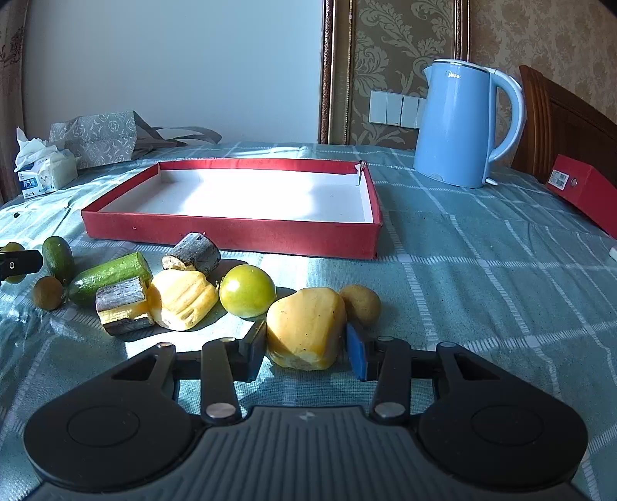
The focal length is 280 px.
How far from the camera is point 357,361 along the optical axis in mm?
101

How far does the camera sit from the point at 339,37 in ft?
1.877

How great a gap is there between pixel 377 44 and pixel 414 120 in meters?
0.232

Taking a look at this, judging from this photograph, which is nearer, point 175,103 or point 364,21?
point 364,21

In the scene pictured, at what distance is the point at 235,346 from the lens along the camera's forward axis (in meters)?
0.096

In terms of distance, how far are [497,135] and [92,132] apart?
1.138 meters

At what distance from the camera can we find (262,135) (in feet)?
2.520

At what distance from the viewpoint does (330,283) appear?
22.1cm

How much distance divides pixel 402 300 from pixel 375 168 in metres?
0.349

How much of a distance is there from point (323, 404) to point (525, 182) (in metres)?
0.728

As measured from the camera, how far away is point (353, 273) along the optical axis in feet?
0.762

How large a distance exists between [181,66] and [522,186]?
0.973m

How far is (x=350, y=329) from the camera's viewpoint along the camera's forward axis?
0.120m

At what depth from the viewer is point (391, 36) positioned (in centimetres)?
56.8

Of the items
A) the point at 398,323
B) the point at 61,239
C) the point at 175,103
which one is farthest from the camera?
the point at 175,103

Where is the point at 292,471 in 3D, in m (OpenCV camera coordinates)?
(-0.002, 0.037, 0.040)

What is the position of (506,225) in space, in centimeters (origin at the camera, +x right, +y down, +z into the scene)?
(27.1, -4.2, 32.0)

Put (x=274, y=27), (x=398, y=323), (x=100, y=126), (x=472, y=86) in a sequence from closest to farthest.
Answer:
(x=398, y=323) < (x=472, y=86) < (x=100, y=126) < (x=274, y=27)

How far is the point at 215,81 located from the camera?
69.1 centimetres

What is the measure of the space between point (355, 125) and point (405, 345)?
729mm

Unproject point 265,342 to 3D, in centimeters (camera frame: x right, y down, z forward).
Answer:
(-1.8, 3.8, 12.3)

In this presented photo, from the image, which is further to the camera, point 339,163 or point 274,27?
point 274,27

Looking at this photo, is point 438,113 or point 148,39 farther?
point 148,39
